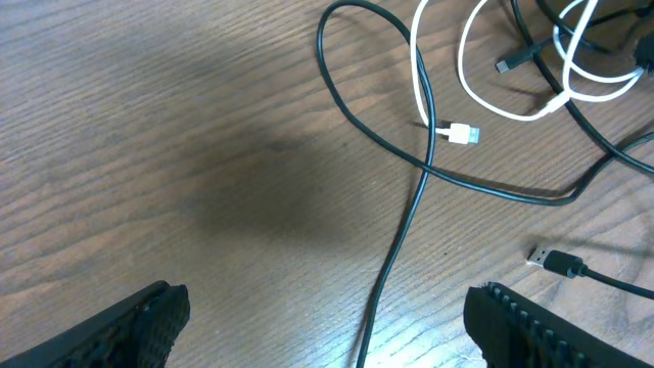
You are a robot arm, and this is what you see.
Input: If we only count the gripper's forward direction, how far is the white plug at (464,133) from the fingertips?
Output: Approx. 167 mm.
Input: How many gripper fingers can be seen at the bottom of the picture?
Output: There are two gripper fingers visible.
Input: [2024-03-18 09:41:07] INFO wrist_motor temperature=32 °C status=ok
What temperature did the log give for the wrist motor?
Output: The log gave a wrist motor temperature of 32 °C.
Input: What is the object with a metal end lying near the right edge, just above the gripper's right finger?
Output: It is a black cable with a USB plug on its end.
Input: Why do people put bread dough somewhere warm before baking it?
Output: Warmth helps the yeast work so that the dough rises.
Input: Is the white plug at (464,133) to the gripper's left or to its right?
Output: Pretty sure it's right.
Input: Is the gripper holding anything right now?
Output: No, nothing.
